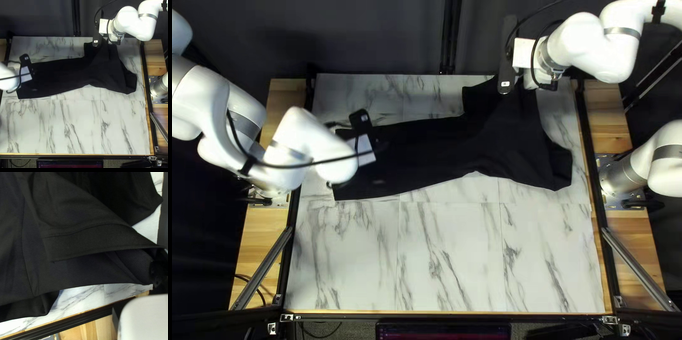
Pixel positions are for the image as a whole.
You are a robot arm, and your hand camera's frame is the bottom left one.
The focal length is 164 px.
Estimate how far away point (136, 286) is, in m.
0.465
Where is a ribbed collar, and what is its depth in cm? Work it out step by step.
Pixel: (88, 239)
Opposite edges: (99, 225), (102, 252)
Span in pixels = sqrt((102 - 99)^2 + (252 - 225)^2) = 27 px
Real span ≈ 2.5 cm
Distance from the camera = focal length * real span / span in pixels = 164 * 2.5 / 27 = 15.2 cm
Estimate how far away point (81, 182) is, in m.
0.300
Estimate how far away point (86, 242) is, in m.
0.150
